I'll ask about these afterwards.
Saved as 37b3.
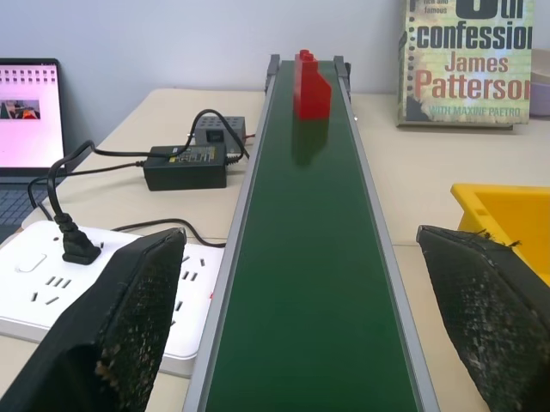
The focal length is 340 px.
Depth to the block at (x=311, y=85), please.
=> Roughly 33.7 cm.
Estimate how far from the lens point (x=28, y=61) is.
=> About 65.9 cm.
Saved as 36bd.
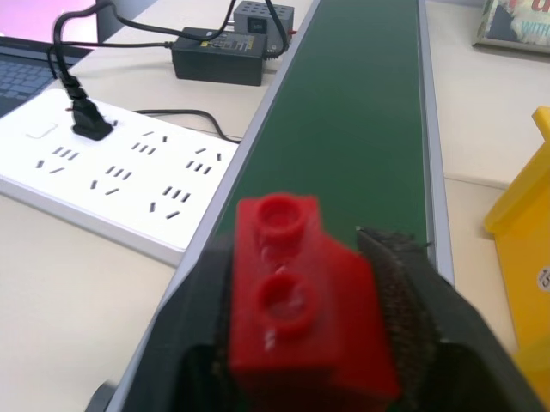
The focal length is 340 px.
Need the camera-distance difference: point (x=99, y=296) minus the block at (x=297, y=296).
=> About 12.2 cm further away.
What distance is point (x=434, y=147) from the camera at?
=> It's about 17.2 cm away.
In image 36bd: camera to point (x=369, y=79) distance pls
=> About 21.6 cm.
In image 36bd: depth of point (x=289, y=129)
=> Point (x=289, y=129) sits about 17.8 cm away.
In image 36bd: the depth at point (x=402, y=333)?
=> Close to 6.8 cm.
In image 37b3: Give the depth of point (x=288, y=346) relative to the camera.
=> It's 15.3 cm away.
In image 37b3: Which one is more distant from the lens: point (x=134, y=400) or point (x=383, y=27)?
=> Point (x=383, y=27) is the farther one.
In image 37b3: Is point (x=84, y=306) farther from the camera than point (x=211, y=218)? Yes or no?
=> no
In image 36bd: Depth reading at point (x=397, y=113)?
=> 19.3 cm.
